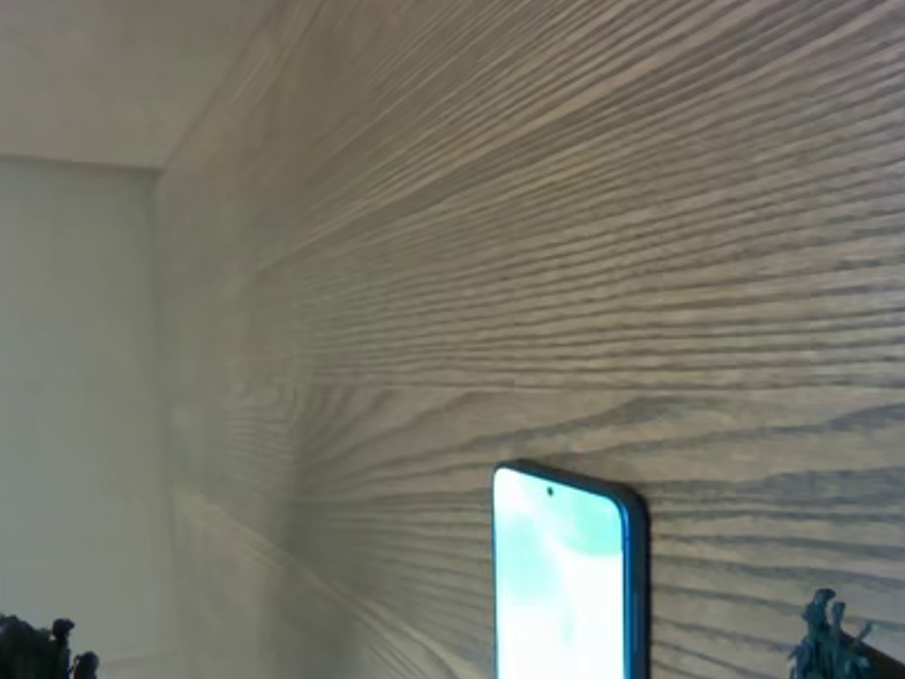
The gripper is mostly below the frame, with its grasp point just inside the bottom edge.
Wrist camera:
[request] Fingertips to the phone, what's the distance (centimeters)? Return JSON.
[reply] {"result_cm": 15.8}
